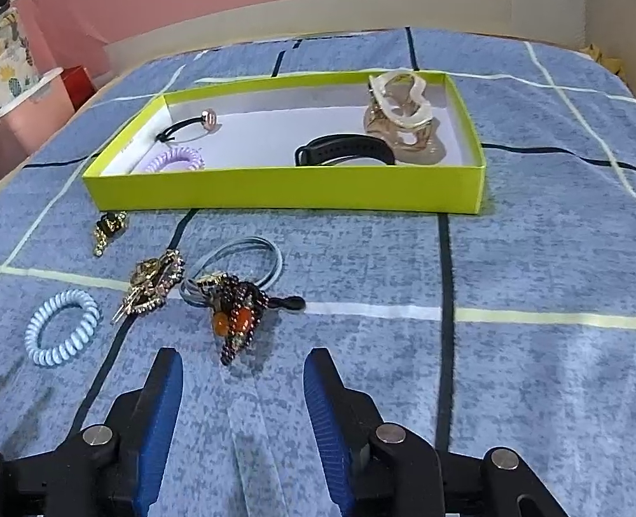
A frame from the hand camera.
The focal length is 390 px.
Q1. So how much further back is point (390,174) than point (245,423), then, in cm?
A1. My estimate is 6.1 cm.

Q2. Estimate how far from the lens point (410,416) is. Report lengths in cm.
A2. Roughly 14.8 cm.

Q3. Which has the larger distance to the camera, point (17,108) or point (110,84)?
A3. My answer is point (110,84).

